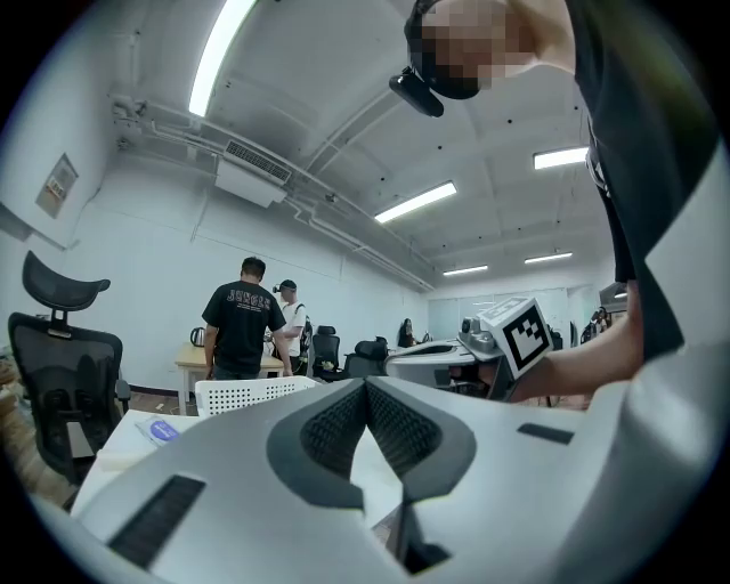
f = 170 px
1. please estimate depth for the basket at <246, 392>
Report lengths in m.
0.430 m.
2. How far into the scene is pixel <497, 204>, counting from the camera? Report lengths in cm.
297.3 cm.
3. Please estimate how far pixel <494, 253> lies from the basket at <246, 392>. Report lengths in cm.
655.1 cm.
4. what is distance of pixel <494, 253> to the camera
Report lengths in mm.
4807 mm.
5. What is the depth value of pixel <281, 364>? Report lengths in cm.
155.8 cm.
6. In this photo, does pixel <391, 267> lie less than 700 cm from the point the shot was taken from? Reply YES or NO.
YES.
